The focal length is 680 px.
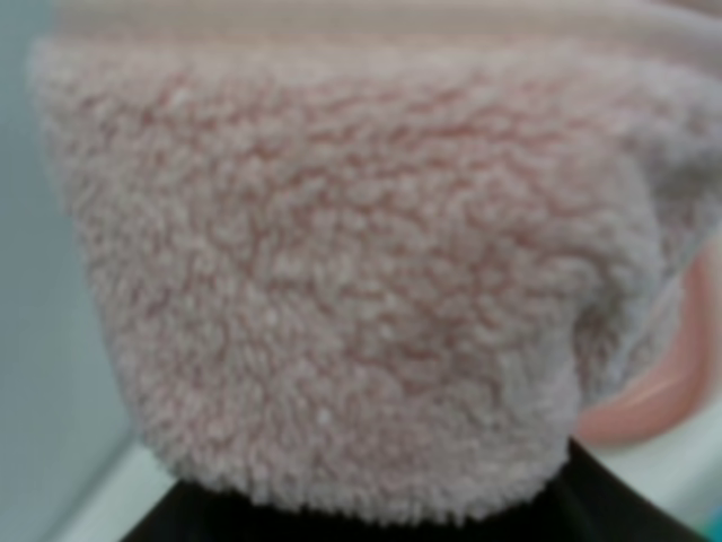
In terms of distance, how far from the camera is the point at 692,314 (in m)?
0.36

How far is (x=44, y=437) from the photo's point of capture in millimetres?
418

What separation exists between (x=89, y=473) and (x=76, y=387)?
53 millimetres

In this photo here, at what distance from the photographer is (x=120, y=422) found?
428 millimetres

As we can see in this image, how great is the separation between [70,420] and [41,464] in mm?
33

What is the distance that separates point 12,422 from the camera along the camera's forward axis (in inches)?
15.43

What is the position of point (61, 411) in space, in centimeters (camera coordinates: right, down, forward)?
(-18.4, 8.2, 41.6)

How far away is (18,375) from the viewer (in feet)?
1.23

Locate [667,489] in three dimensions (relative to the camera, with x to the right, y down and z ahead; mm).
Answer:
(144, 103, 332)

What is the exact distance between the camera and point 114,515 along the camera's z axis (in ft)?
1.32

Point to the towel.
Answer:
(340,282)

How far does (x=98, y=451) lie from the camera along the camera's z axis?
423 mm

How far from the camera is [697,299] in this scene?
366mm

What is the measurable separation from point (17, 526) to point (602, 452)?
34.2 cm

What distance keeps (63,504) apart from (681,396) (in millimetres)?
355
